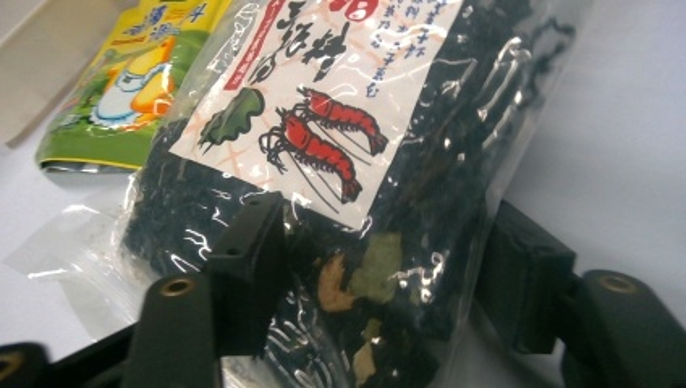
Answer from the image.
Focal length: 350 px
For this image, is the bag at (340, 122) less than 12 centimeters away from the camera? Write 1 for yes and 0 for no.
1
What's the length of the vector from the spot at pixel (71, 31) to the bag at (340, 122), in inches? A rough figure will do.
13
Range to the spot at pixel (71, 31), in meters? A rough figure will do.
0.29
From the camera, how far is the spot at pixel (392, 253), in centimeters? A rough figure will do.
8
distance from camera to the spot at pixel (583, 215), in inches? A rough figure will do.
4
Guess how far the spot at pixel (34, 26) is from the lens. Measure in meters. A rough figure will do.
0.27
